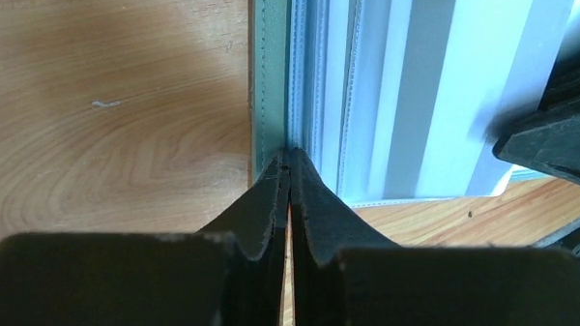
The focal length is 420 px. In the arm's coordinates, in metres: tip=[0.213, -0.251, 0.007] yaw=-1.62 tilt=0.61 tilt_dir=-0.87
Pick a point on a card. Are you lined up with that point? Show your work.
Card: at (464, 82)
Where the gripper would land if lowered vertically: (283, 149)
Error right in the image ~ 0.050 m
Error up in the image ~ 0.030 m
Image right, in the arm's axes = (cos(yaw), sin(yaw)) = (cos(-1.62), sin(-1.62)) = (-0.049, -0.999)
Image up, in the arm's axes = (-sin(yaw), cos(yaw)) = (0.999, -0.049)
Move = error right * image right + error up * image up = 0.050 * (-0.049, -0.999) + 0.030 * (0.999, -0.049) = (0.028, -0.051) m
Target = tip + move = (0.213, -0.251) + (0.028, -0.051) = (0.241, -0.302) m
Distance to move = sqrt(0.028**2 + (-0.051)**2) = 0.058 m
Lined up (within 0.02 m)? 0.058 >= 0.02, so no
